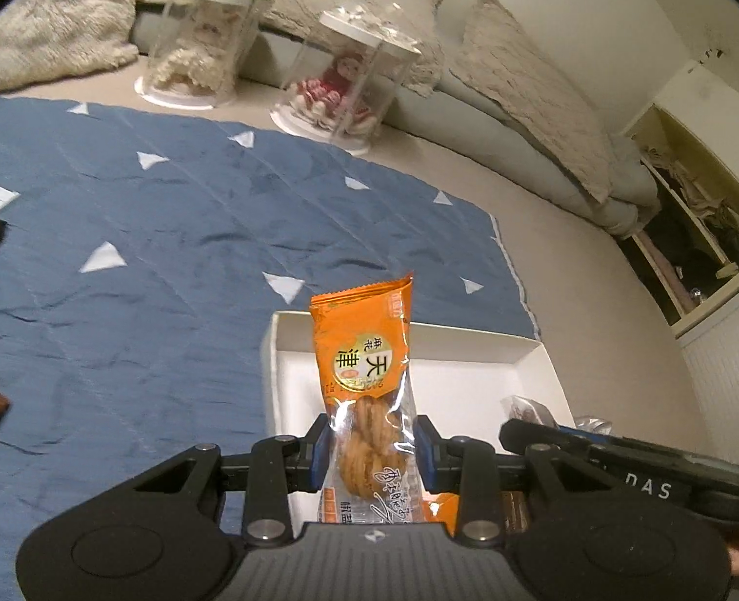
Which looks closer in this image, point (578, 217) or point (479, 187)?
point (479, 187)

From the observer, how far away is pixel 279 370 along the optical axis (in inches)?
11.17

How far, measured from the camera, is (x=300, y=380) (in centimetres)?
28.7

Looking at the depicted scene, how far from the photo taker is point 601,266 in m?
0.94

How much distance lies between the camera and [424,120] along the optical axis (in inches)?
31.25

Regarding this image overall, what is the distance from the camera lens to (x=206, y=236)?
32.8 cm

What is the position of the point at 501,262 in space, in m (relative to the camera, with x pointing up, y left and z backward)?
(0.066, -0.217, -0.575)

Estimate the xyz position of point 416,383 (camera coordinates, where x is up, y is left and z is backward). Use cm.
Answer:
(-7.9, -4.5, -34.1)

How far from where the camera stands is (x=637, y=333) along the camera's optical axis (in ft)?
2.63

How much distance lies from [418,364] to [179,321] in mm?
228

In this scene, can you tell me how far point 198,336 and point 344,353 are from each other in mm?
176

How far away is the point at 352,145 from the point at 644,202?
1216 mm

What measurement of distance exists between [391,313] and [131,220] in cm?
29.5

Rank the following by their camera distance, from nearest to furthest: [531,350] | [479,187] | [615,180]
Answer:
[531,350]
[479,187]
[615,180]

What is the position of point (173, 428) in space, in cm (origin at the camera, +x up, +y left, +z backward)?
(-8.6, 13.8, -21.7)

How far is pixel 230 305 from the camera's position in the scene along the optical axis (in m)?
0.30

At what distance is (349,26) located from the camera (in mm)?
437

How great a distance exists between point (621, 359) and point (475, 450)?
2.522 feet

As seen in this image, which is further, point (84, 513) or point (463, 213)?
point (463, 213)

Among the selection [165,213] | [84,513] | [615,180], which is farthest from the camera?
[615,180]

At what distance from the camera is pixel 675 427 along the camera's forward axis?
64.5 centimetres

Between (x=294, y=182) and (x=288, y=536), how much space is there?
0.43 metres

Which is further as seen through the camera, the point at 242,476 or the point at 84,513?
the point at 242,476
